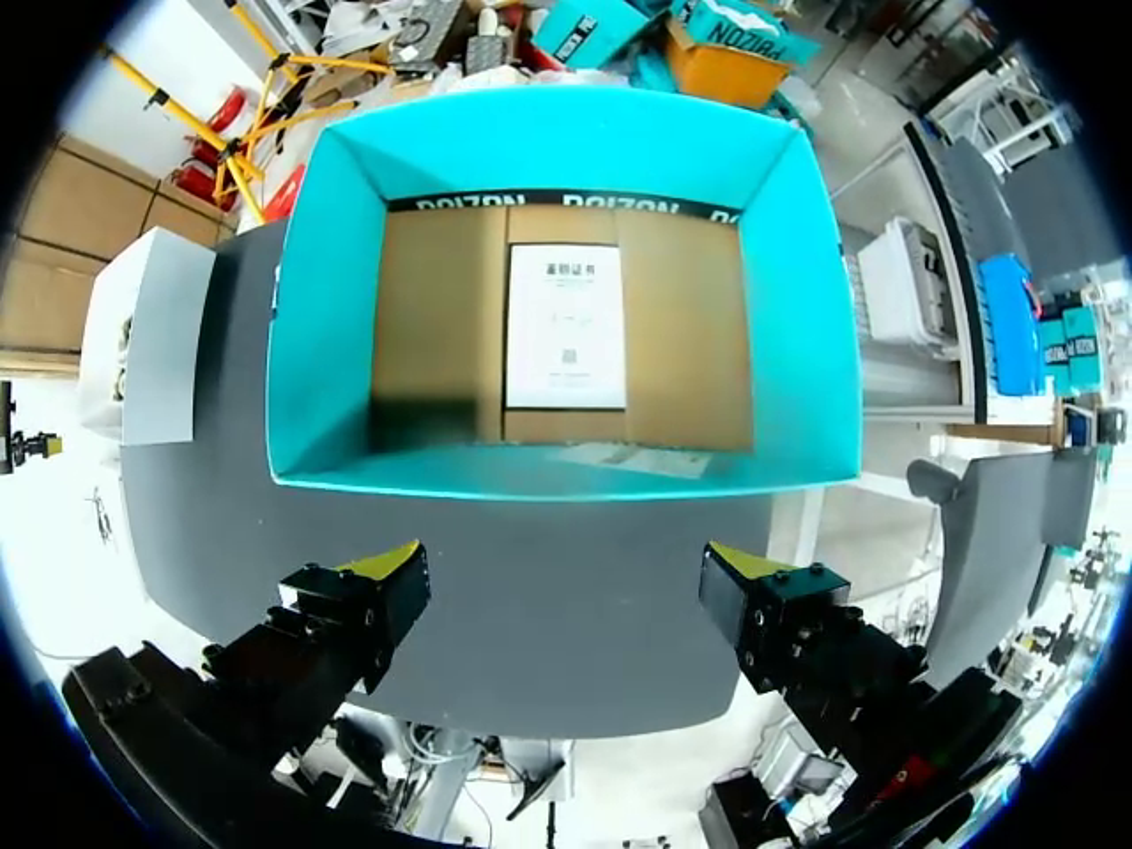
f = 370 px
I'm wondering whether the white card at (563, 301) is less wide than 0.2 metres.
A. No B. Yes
B. Yes
